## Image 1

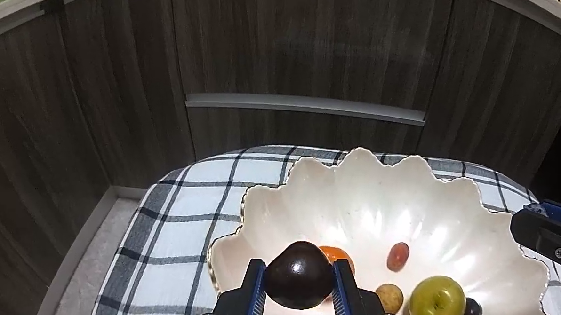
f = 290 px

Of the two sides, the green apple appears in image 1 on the right.
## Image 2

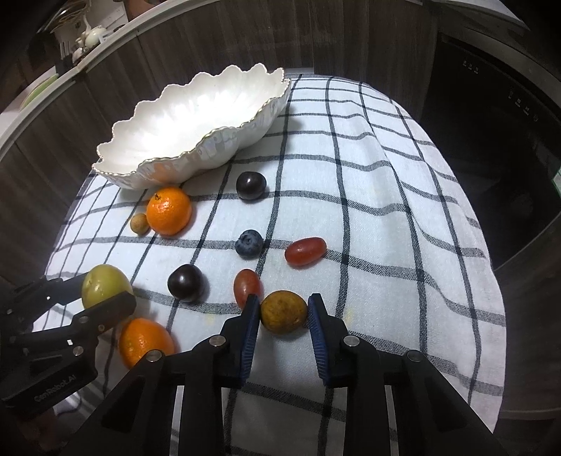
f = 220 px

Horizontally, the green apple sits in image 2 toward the left.
